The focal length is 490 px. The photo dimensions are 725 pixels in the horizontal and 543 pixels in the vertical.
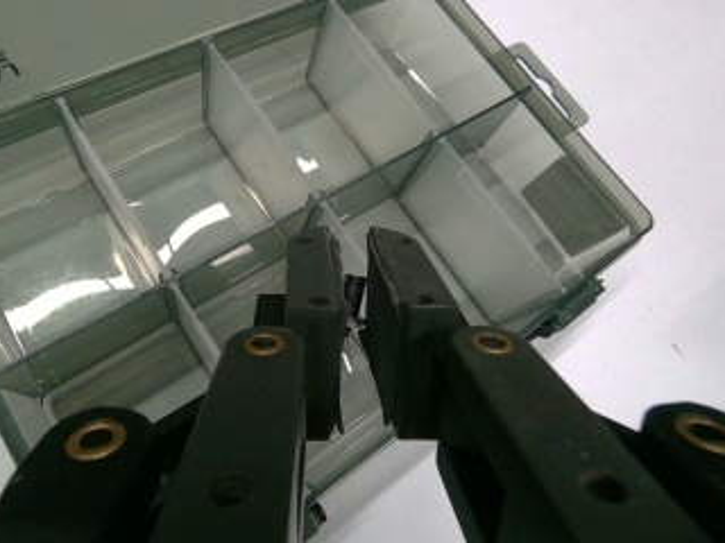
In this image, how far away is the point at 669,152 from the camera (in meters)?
0.253

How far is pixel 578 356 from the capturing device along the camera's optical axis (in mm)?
197

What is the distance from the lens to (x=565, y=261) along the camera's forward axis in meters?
0.208

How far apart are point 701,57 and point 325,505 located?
307 mm

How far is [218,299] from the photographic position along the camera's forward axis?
16.2 centimetres

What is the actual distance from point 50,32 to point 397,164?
0.129 meters

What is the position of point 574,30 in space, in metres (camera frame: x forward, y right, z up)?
(0.268, 0.110, 0.127)

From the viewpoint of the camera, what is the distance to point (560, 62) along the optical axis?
25.6cm

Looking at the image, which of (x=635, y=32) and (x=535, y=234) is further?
(x=635, y=32)

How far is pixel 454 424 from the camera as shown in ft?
0.254

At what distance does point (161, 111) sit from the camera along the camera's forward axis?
17.9 cm

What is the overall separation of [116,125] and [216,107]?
0.129 ft

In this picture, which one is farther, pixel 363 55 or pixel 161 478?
pixel 363 55

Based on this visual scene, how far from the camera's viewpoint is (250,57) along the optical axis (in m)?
0.191

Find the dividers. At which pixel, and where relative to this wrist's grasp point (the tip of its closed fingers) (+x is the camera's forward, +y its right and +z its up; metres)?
(236,125), offset (0.050, -0.042, 0.051)

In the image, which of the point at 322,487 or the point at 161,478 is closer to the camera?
the point at 161,478

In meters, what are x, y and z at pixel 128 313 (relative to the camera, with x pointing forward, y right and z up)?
(0.121, -0.060, -0.011)
